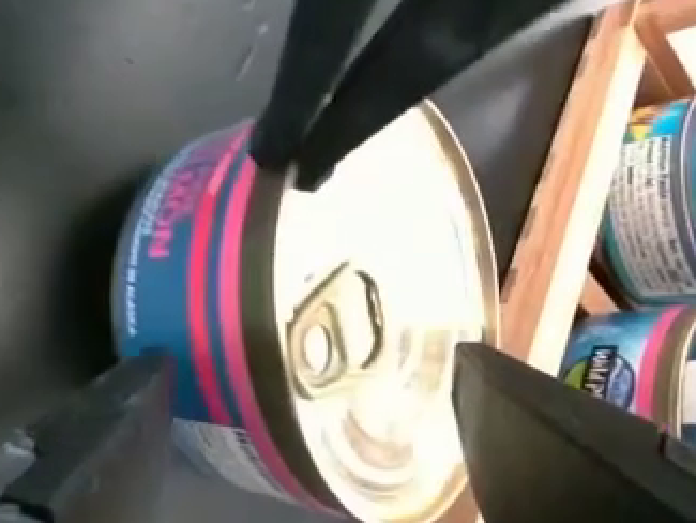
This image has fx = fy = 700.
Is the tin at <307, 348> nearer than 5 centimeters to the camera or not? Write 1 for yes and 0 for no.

0

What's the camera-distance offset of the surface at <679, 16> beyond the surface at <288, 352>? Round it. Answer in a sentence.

The depth gap between the surface at <288, 352> and the farther surface at <679, 16> is 18 centimeters.

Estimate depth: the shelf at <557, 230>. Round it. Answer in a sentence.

Relative to the camera, the shelf at <557, 230> sits at a depth of 26 centimeters.

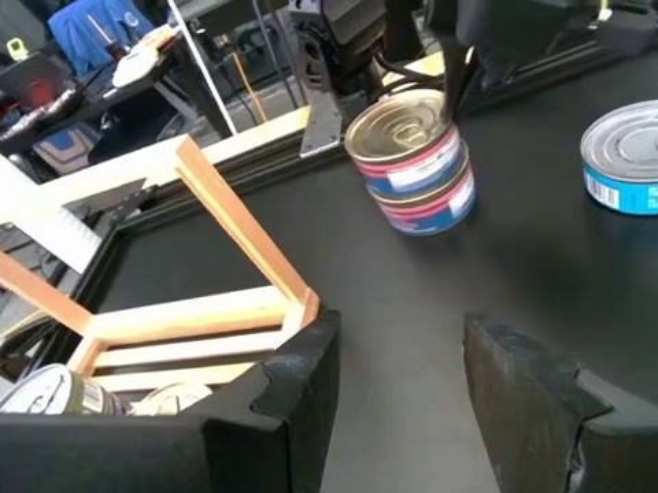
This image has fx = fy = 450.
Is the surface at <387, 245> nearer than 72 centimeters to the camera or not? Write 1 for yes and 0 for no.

1

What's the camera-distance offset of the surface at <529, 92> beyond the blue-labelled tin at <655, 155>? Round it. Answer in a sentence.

The depth gap between the blue-labelled tin at <655, 155> and the farther surface at <529, 92> is 16 centimeters.

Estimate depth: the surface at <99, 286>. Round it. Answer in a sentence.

Relative to the camera, the surface at <99, 286> sits at a depth of 55 centimeters.

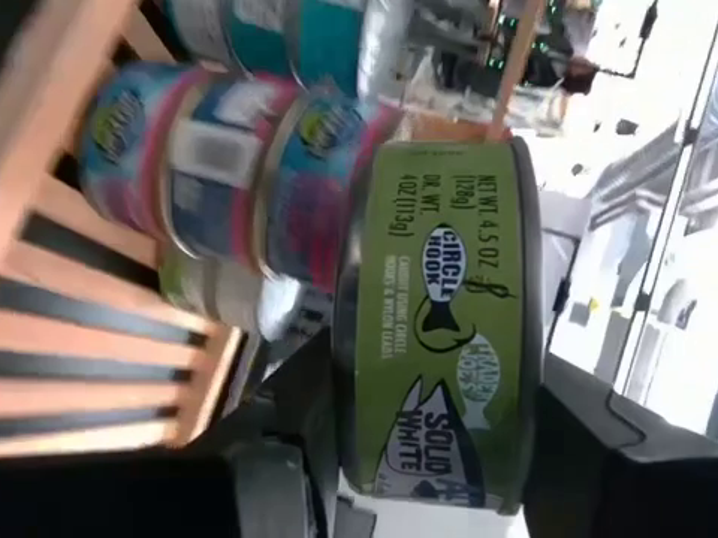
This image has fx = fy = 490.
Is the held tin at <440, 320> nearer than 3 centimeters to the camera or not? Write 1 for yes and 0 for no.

0

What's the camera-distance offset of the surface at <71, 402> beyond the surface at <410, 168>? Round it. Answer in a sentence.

The depth gap between the surface at <410, 168> and the farther surface at <71, 402> is 15 centimeters.

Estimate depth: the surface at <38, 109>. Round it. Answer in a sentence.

Relative to the camera, the surface at <38, 109> sits at a depth of 16 centimeters.

